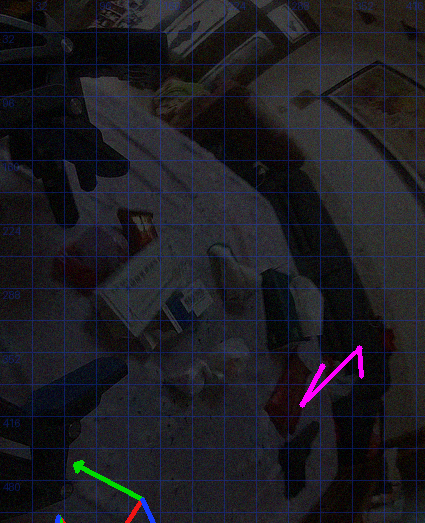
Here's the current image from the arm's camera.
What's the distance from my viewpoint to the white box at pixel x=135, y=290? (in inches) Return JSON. {"estimate_in": 8.5}
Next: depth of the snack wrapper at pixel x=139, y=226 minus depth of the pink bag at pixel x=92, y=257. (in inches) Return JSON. {"estimate_in": 2.7}
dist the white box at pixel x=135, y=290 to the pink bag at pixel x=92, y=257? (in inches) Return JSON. {"estimate_in": 2.0}
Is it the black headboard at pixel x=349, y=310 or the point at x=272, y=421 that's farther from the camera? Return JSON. {"estimate": "black headboard at pixel x=349, y=310"}
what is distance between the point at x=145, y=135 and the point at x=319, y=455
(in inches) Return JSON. {"estimate_in": 31.1}
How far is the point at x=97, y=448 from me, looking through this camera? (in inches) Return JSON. {"estimate_in": 5.6}
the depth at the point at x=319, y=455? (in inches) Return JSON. {"estimate_in": 14.6}
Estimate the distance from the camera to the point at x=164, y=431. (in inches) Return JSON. {"estimate_in": 7.8}
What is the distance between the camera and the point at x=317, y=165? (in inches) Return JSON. {"estimate_in": 77.8}
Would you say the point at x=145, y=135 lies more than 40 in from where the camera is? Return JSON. {"estimate": false}
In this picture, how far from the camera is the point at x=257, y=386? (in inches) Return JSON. {"estimate_in": 13.2}
